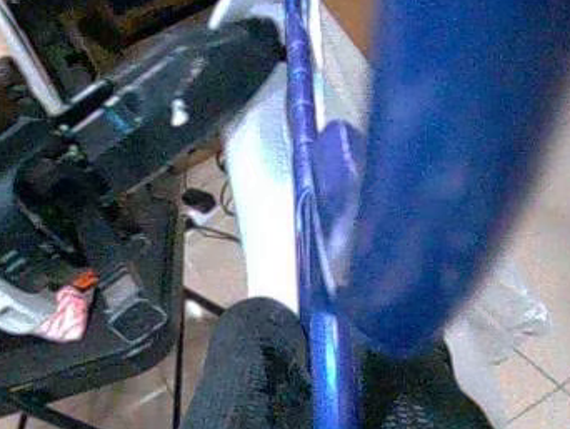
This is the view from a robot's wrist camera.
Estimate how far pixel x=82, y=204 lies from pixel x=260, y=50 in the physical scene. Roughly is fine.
7 cm
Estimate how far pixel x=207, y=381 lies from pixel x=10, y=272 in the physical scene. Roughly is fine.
14 cm
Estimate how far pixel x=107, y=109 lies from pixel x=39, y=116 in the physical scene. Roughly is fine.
2 cm
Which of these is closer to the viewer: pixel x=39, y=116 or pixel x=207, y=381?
pixel x=207, y=381
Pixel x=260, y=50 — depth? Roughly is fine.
21 cm
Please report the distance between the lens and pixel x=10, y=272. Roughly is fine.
20 cm
